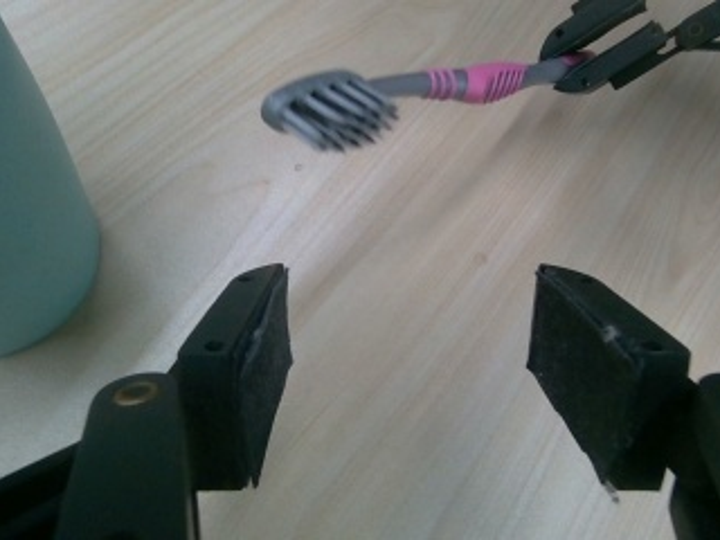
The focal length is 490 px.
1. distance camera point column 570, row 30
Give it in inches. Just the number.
7.3
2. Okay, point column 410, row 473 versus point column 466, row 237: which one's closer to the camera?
point column 410, row 473
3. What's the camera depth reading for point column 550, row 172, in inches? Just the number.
9.1
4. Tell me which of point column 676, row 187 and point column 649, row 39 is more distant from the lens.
point column 676, row 187
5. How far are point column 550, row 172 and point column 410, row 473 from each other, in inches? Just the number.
5.9
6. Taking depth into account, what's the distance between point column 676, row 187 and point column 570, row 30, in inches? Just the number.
4.5
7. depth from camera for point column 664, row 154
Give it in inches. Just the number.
10.0
